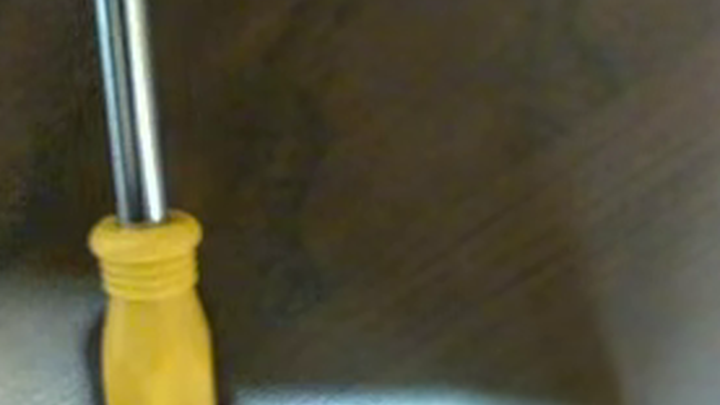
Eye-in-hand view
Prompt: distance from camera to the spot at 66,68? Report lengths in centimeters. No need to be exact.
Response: 8 cm

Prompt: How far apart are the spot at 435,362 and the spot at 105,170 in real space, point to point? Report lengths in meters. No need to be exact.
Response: 0.04 m

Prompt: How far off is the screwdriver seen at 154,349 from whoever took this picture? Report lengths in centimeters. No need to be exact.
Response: 8 cm

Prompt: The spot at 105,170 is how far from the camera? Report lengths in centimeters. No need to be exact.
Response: 8 cm

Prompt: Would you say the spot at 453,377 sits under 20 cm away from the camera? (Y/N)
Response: Y

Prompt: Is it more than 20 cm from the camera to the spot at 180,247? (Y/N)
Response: N

